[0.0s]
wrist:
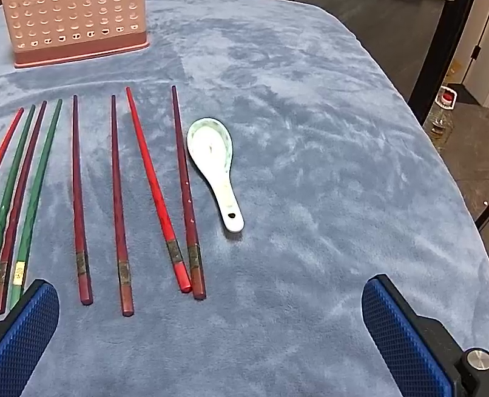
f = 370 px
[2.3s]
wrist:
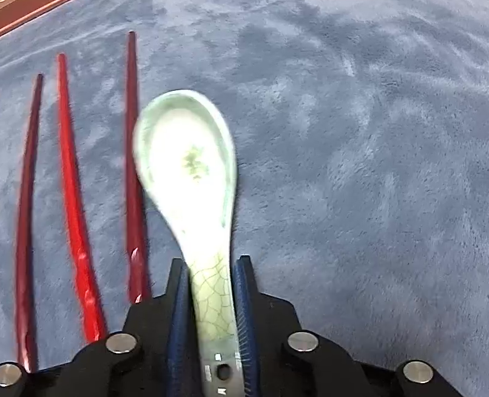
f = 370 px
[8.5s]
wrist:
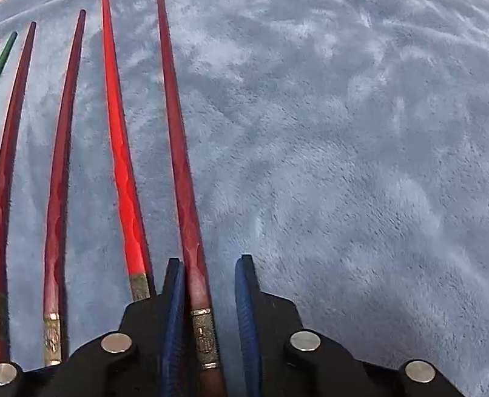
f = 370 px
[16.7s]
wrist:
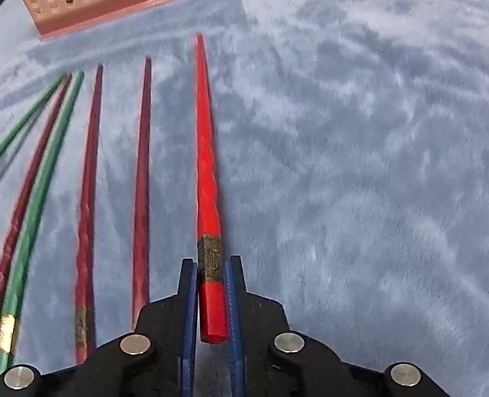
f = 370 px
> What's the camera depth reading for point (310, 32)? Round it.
26 cm
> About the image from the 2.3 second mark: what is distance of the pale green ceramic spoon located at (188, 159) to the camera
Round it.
15 cm
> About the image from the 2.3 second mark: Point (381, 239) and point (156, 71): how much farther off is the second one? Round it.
6 cm
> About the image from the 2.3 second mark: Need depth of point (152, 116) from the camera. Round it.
15 cm
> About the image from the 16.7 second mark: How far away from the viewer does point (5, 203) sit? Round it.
21 cm
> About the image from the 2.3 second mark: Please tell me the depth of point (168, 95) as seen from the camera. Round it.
15 cm
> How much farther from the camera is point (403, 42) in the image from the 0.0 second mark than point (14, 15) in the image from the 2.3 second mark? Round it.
81 cm
